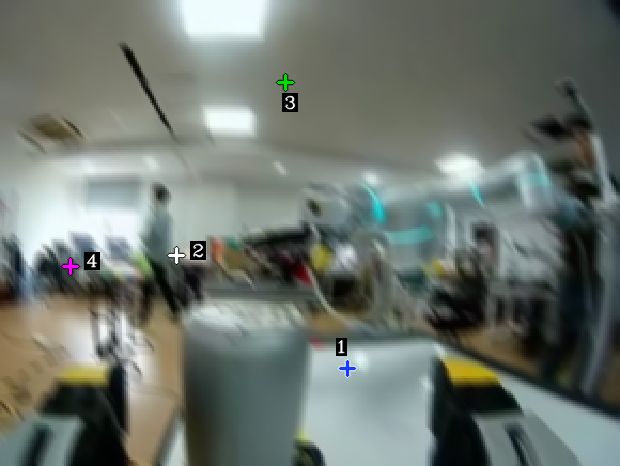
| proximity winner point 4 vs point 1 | Point 1 |
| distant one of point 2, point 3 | Point 2 |
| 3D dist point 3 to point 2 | 3.4 metres |
